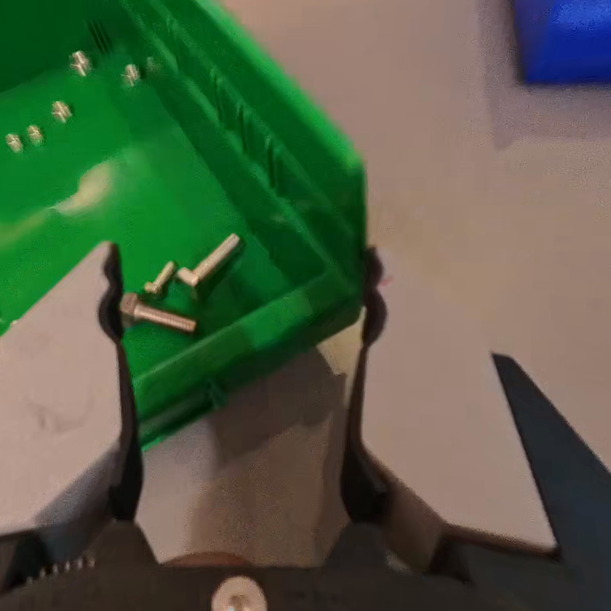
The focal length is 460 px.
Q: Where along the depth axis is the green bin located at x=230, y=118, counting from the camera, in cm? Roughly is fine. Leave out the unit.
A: 19
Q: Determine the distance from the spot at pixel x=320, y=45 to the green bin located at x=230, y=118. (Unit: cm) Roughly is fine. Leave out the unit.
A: 15
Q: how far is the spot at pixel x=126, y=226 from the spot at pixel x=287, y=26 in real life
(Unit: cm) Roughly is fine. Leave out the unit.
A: 19
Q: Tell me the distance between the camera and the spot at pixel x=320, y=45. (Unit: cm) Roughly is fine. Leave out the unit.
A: 31
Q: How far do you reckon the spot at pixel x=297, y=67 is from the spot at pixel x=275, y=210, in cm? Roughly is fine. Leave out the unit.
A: 16
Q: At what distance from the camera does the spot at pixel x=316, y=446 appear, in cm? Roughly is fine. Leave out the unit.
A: 19
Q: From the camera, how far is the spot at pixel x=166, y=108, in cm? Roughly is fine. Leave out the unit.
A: 28
